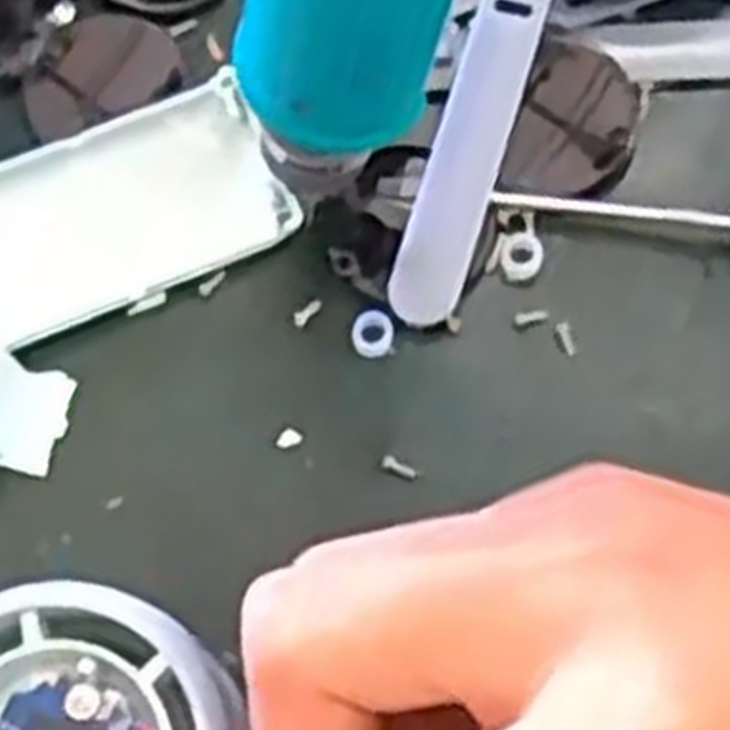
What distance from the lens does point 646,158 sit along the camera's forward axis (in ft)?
1.07

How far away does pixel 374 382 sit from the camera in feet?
1.04

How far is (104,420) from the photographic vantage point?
319 millimetres

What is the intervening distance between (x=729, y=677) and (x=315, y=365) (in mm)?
127

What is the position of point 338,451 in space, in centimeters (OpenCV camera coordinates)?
(-0.6, 1.8, 31.5)

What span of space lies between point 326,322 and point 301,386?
0.01 meters

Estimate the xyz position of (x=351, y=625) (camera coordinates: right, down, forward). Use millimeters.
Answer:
(-2, 39, 230)

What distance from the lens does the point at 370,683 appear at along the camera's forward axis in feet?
0.76

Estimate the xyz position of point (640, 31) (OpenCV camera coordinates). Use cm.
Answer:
(6.1, -7.4, 33.5)

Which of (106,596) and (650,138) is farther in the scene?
(650,138)

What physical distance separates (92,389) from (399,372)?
0.07 m

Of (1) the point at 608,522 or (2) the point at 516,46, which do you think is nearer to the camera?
(1) the point at 608,522

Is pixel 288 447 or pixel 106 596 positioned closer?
pixel 106 596

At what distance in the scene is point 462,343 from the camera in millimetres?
319

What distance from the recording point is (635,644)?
218 mm

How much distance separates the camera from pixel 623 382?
315 millimetres

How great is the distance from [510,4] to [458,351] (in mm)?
77

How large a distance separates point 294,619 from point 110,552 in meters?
0.09

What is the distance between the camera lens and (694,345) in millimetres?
317

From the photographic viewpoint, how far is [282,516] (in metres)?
0.31

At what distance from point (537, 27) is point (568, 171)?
33 mm
